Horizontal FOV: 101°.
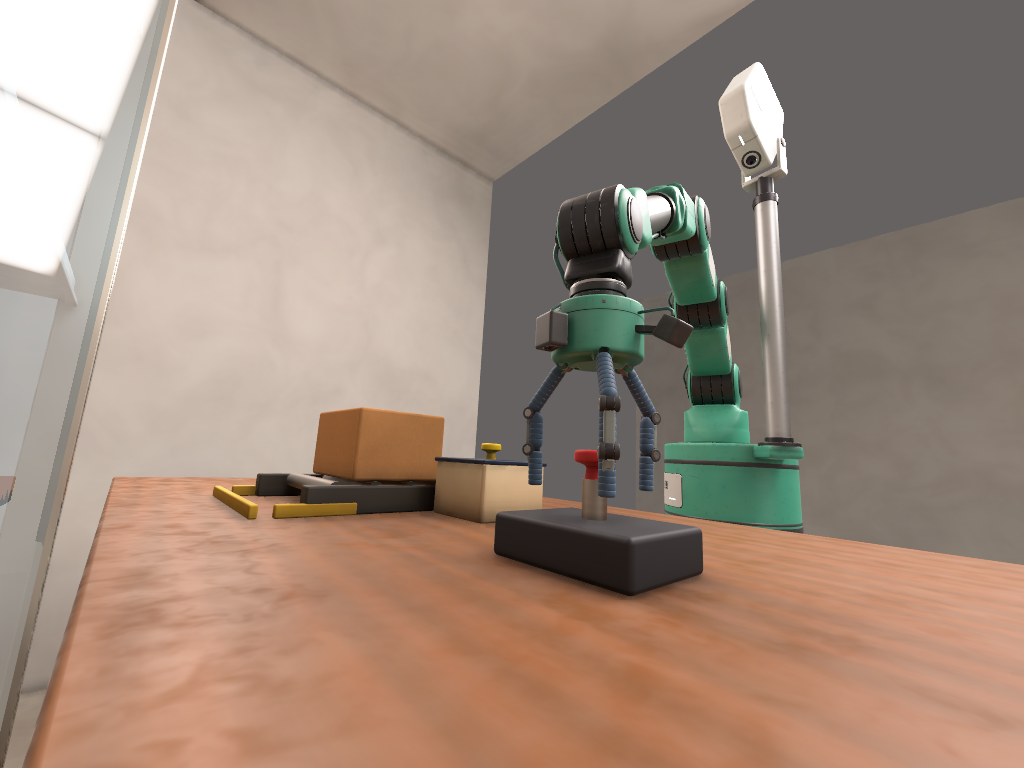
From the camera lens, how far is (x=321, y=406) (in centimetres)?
225.1

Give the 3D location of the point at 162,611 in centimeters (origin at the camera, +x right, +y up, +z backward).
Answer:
(-21.2, -13.8, -25.6)

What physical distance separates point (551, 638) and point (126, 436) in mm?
2179

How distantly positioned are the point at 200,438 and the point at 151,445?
168mm

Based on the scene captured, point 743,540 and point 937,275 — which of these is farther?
point 937,275

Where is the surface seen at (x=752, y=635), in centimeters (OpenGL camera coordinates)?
(15.2, -15.9, -26.7)

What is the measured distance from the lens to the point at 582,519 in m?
0.43

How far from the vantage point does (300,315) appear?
2223 millimetres

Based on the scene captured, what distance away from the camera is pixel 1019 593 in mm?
404

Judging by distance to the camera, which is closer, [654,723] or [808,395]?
[654,723]

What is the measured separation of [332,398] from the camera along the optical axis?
7.524 feet

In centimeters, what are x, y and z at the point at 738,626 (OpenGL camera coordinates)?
(15.1, -16.1, -28.1)

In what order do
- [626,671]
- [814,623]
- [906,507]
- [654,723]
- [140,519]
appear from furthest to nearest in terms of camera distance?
[906,507], [140,519], [814,623], [626,671], [654,723]

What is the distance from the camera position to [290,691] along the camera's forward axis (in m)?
0.18

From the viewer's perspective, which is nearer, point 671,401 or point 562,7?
point 562,7

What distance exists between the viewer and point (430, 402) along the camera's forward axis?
2.70 metres

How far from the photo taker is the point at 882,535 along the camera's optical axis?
340.6 cm

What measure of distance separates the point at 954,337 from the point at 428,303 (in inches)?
158.17

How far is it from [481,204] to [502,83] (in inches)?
33.96

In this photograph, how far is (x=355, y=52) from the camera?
225.5 cm

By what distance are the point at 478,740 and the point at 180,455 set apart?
221.5 centimetres

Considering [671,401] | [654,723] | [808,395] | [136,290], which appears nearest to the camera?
[654,723]

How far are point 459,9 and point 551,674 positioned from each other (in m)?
2.65
